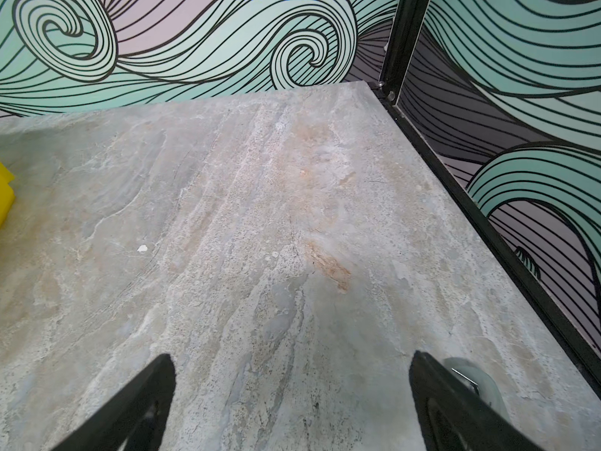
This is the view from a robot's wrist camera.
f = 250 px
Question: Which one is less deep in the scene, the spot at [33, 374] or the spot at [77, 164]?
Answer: It looks like the spot at [33, 374] is nearer.

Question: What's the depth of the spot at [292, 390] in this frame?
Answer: Maybe 6.7 in.

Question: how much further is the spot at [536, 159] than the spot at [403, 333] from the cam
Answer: About 2.8 in.

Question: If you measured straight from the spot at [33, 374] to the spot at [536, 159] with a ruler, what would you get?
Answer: About 18.2 in apart.

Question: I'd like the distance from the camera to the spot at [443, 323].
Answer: 7.9 in or so.

